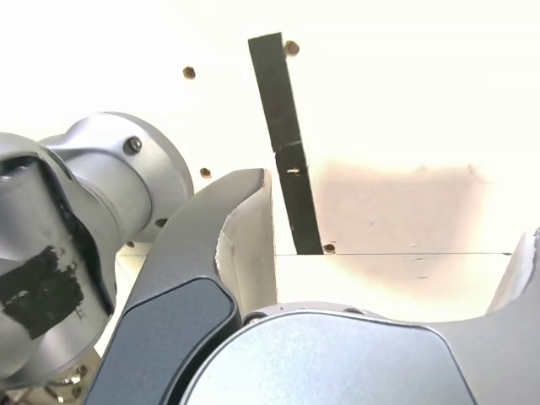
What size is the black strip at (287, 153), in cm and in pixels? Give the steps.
Physical span: about 14.8 cm
Edges: (264, 36), (307, 254)
Apparent span = sqrt((307 - 264)^2 + (254 - 36)^2) = 222 px
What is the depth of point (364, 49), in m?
0.170
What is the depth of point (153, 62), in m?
0.201
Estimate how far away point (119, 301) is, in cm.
33.9
